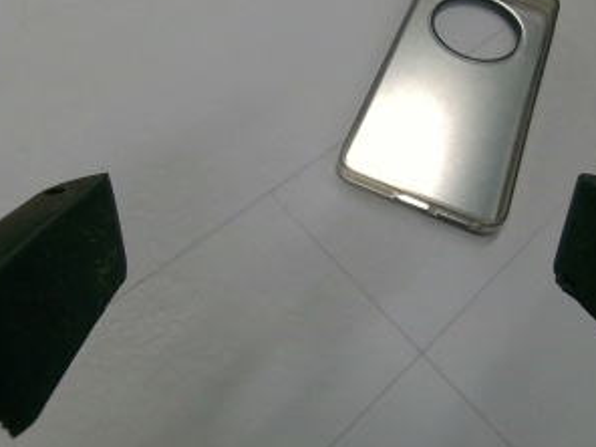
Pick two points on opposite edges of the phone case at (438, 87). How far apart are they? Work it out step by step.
Physical size ~ 8.1 cm
Edge pixels: (382, 69), (531, 119)
Apparent size = sqrt((531 - 382)**2 + (119 - 69)**2) = 157 px
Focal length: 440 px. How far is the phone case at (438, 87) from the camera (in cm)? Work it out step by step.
Depth = focal length * physical size / apparent size = 440 * 8.1 / 157 = 22.7 cm
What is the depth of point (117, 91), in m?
0.21
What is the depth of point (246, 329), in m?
0.17
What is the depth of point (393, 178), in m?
0.20
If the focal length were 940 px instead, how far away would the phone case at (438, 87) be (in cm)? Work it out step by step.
Depth = focal length * physical size / apparent size = 940 * 8.1 / 157 = 48.5 cm
